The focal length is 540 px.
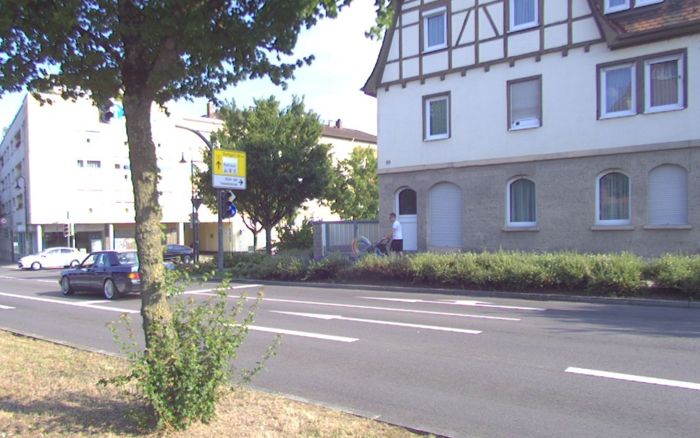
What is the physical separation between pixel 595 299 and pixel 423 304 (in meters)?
3.82

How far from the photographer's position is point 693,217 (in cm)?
1496

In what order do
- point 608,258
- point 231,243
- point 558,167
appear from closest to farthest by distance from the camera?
point 608,258
point 558,167
point 231,243

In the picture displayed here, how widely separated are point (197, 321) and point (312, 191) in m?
16.5

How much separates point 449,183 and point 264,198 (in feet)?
46.4

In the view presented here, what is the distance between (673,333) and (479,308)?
12.8 ft

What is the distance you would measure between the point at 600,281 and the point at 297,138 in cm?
1850

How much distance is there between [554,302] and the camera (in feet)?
42.8

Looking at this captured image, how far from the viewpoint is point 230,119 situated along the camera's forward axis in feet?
14.1

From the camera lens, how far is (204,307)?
1284 cm

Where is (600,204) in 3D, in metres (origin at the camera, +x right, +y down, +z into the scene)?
(7.25, -0.39, 16.34)

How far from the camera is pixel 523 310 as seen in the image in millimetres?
11614

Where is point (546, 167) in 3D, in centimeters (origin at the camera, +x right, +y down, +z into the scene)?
(594, -150, 1699)

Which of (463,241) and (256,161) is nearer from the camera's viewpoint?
(463,241)

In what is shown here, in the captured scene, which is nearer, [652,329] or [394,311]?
[652,329]

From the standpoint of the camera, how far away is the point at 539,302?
43.6 feet

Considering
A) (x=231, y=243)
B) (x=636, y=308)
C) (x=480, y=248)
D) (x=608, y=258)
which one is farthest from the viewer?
(x=231, y=243)

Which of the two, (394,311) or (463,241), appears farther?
(463,241)

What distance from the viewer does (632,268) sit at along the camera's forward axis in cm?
1280

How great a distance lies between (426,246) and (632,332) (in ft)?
34.6

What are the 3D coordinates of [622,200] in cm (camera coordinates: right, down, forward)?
(775, -51, 1613)

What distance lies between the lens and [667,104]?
51.1 ft

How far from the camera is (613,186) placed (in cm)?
1623
